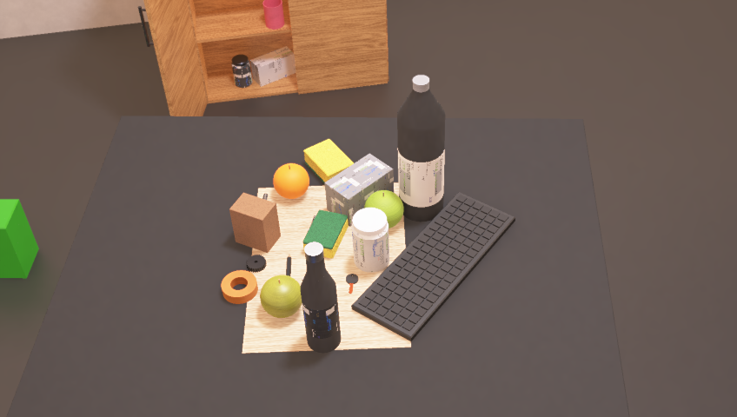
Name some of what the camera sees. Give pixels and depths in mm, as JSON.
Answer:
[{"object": "sponge", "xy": [327, 231], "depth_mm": 1845}, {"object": "bottle", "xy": [421, 152], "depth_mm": 1773}]

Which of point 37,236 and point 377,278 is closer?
point 377,278

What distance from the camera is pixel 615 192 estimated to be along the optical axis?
3281 mm

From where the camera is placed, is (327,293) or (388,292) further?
(388,292)

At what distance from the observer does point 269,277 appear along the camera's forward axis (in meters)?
1.809

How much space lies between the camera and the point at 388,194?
1.858m

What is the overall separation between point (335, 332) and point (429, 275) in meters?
0.225

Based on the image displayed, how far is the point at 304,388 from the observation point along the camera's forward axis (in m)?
1.627

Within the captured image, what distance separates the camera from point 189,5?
3.416 meters

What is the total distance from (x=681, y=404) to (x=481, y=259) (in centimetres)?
116.2

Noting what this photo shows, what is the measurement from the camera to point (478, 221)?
1.868 metres

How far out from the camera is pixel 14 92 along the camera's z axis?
3.819 m

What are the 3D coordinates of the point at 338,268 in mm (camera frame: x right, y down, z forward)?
(-56, 112, 1819)

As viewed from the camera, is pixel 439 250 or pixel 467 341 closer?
pixel 467 341

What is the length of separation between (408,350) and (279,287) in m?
0.251

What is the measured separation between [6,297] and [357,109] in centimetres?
141.7

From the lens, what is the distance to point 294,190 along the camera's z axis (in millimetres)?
1919

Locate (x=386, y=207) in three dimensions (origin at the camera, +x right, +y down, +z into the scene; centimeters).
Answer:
(3.4, -0.2, 184.0)
